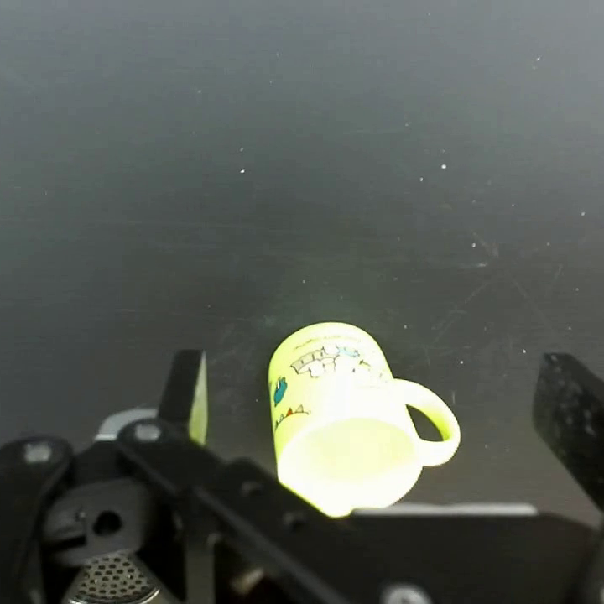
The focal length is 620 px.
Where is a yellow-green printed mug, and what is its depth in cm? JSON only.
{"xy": [335, 412], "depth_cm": 34.1}
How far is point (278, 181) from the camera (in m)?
0.37
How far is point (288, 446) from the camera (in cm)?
34.9
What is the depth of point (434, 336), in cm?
43.4
